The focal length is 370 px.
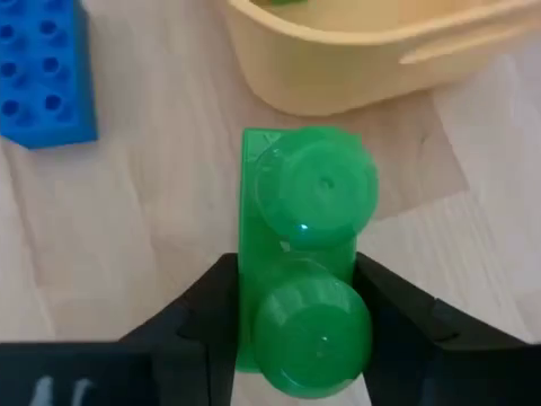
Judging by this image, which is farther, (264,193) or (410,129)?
(410,129)

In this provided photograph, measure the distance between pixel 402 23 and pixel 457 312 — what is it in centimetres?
14.4

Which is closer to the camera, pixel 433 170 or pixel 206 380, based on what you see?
pixel 206 380

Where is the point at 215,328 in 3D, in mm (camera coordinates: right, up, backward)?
(-10, -23, -66)

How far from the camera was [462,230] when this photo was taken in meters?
0.154

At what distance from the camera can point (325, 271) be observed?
0.087m

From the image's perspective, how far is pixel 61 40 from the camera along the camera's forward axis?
0.455ft

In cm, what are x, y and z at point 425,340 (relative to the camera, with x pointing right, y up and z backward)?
(2.6, -2.3, -6.1)

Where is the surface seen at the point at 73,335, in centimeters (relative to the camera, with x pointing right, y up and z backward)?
(-7.6, -5.1, -13.5)

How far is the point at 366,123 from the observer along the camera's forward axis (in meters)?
0.160

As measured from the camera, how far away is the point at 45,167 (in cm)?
14.6

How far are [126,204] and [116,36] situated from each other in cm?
7.7

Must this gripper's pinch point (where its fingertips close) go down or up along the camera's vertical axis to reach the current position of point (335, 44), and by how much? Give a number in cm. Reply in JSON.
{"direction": "up", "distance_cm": 5.5}

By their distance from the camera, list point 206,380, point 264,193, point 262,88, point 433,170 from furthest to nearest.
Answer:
point 433,170 > point 262,88 > point 264,193 > point 206,380

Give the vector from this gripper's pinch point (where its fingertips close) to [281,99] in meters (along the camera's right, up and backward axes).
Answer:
(-0.002, 0.058, -0.028)

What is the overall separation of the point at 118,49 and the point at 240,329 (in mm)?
135

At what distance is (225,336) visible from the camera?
0.075m

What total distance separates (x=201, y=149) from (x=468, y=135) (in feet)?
0.383

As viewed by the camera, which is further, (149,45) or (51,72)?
(149,45)

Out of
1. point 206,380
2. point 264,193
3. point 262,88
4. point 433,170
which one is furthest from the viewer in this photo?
point 433,170

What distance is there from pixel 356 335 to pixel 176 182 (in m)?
0.099

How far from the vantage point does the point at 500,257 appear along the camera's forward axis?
0.504ft

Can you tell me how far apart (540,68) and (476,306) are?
11.4 centimetres

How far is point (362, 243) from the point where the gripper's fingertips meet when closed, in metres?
0.052

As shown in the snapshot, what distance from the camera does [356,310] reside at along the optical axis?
7.8 cm

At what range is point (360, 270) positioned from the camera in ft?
0.299

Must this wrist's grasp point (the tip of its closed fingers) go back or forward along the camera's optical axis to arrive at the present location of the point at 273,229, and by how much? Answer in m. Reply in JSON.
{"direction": "back", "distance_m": 0.026}
